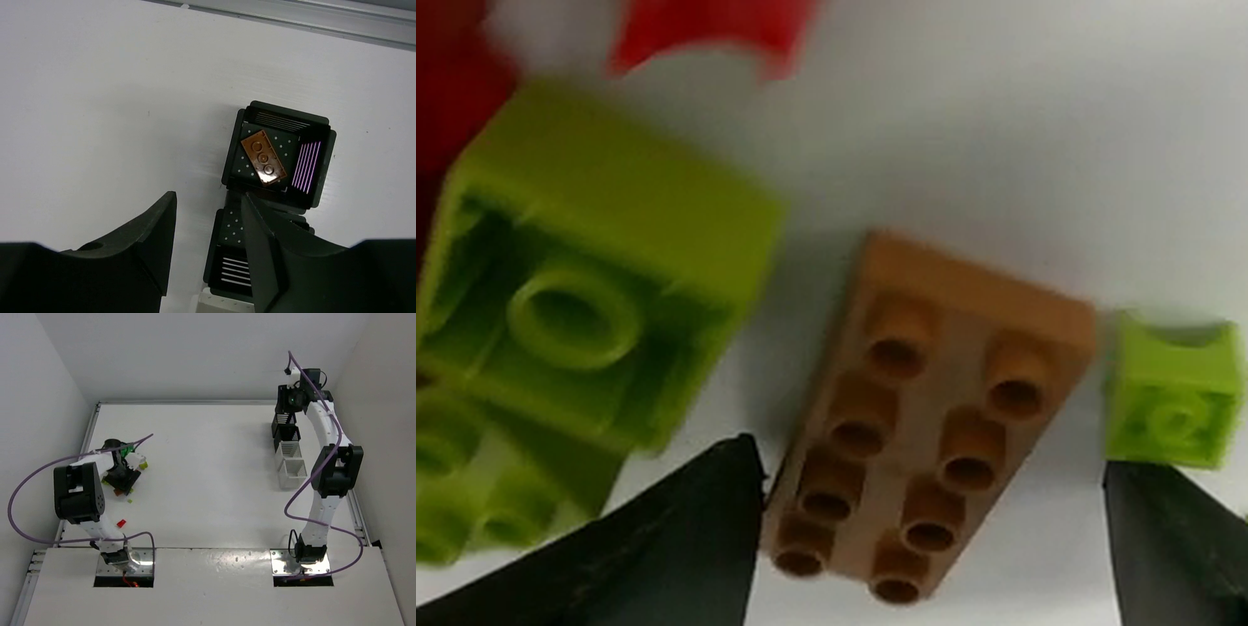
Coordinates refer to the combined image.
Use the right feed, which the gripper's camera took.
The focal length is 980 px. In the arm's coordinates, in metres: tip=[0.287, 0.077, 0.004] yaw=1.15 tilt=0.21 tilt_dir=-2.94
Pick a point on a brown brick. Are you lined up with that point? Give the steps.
Brown brick: at (928, 452)
Where the gripper would land: (930, 464)
Offset right in the image ≈ 0.001 m
Offset up in the image ≈ 0.012 m
Image right, in the arm's axes = (cos(yaw), sin(yaw)) = (cos(1.15), sin(1.15)) = (0.408, 0.913)
Image up, in the arm's axes = (-sin(yaw), cos(yaw)) = (-0.913, 0.408)
Move = offset right × image right + offset up × image up = 0.001 × (0.408, 0.913) + 0.012 × (-0.913, 0.408) = (-0.011, 0.006) m
Goal = tip + move = (0.287, 0.077) + (-0.011, 0.006) = (0.276, 0.083) m
Distance to move = √((-0.011)² + 0.006²) = 0.013 m
Lined up (within 0.02 m)? 0.013 < 0.02, so yes
